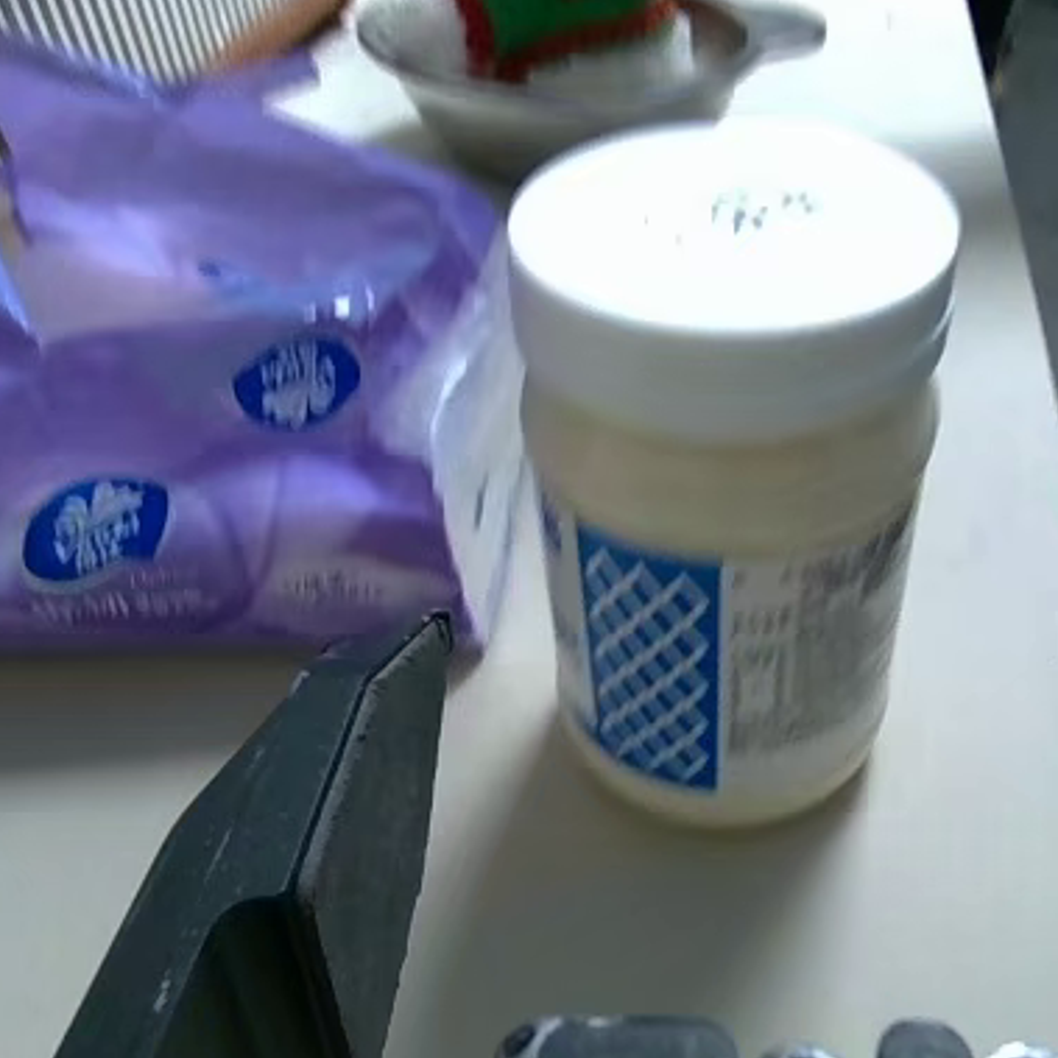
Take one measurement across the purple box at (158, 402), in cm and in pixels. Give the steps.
True size ≈ 10.2 cm
Opposite edges: (136, 648), (187, 92)
Size in the image = √((187 − 136)² + (648 − 92)²) = 558 px
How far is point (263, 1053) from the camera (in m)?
0.068
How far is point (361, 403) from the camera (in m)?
0.188
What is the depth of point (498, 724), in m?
0.186
